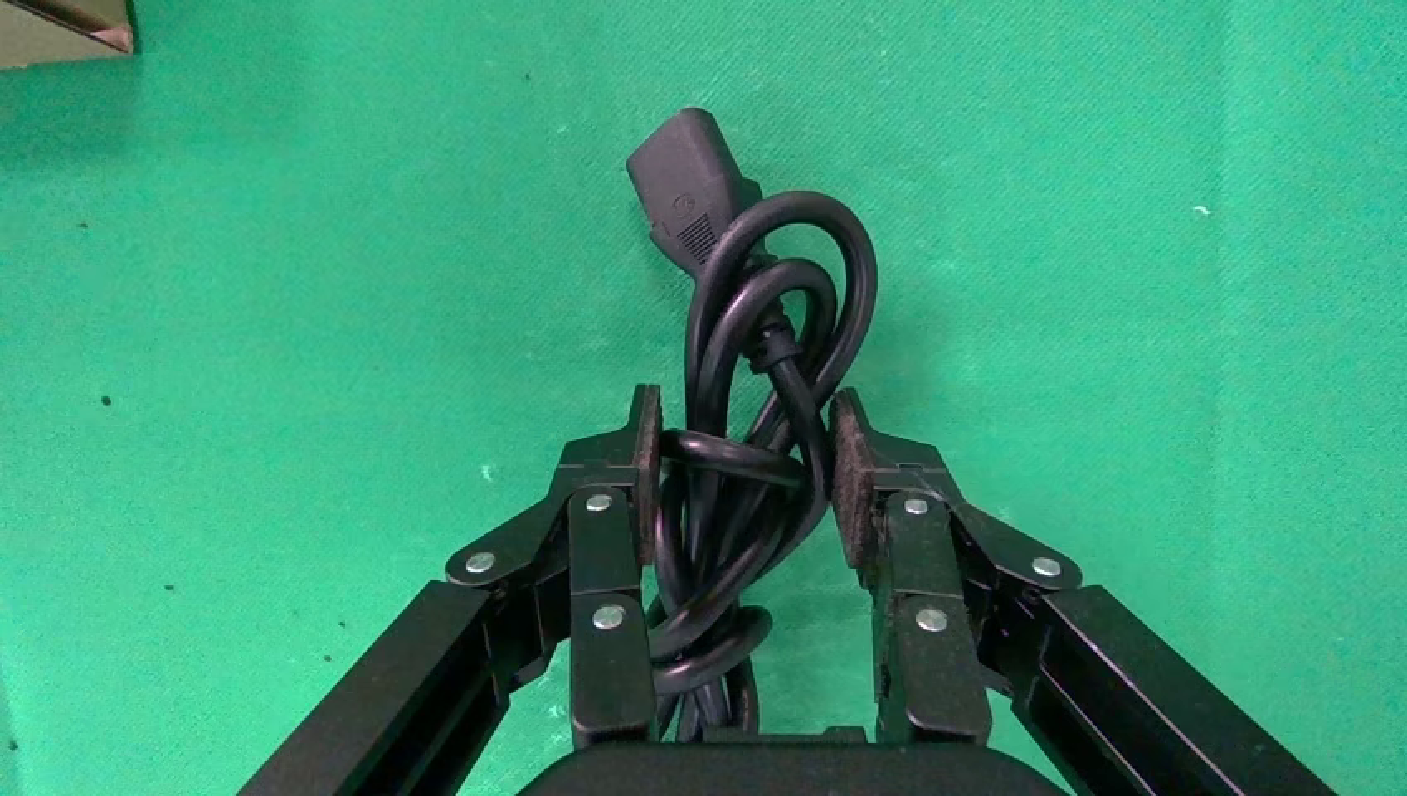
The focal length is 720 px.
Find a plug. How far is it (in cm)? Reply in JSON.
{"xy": [696, 191], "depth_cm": 15.0}
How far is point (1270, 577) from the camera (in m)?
0.189
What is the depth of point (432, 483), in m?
0.191
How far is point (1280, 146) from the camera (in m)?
0.171
